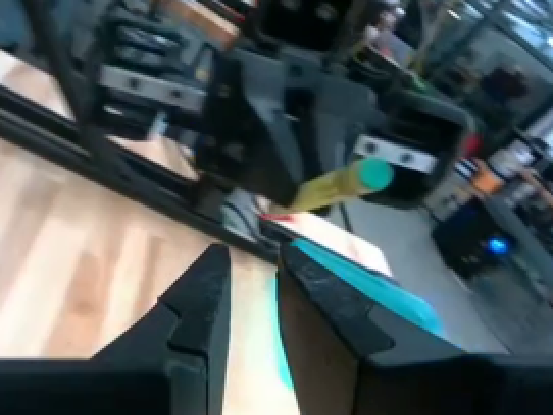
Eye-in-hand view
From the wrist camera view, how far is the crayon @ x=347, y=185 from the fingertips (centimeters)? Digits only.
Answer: 4.7
